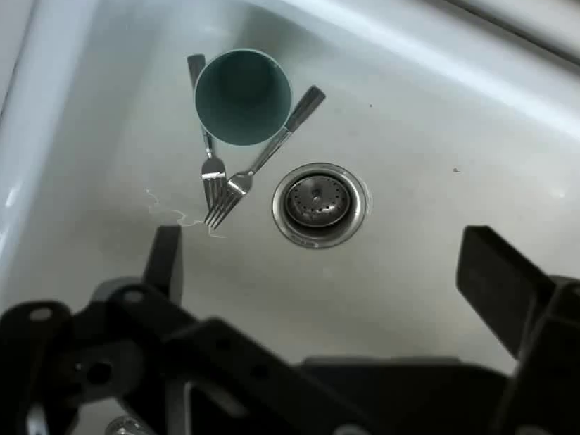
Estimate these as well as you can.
**How much jaw opening does the drain @ (317,202) require (mm)? Answer in JSON.**
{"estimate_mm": 117}

**Quick one: depth of the white sink @ (426,131) (mm)? Answer in JSON.**
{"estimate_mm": 595}

**I need to know which is nearer the camera, the teal cup @ (243,96) or the drain @ (317,202). Answer in JSON.**
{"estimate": "teal cup"}

